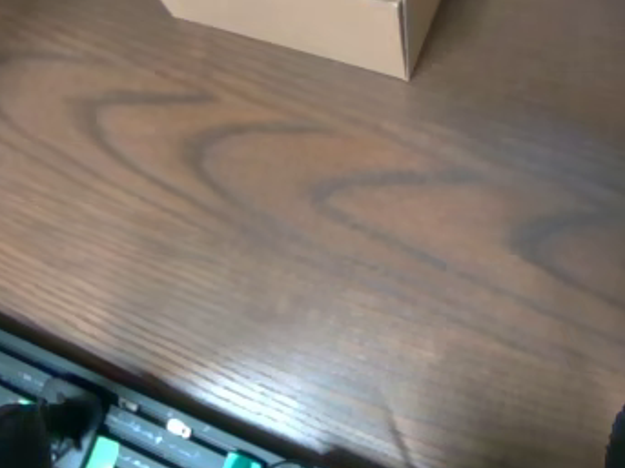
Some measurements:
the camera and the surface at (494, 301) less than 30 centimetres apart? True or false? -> False
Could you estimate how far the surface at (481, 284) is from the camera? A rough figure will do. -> Approx. 37 centimetres
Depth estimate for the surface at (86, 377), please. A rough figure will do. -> Approx. 39 centimetres
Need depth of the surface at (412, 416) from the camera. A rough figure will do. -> Approx. 36 centimetres
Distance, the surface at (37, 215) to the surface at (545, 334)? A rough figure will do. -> Approx. 36 centimetres
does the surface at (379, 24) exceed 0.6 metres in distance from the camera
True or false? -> False
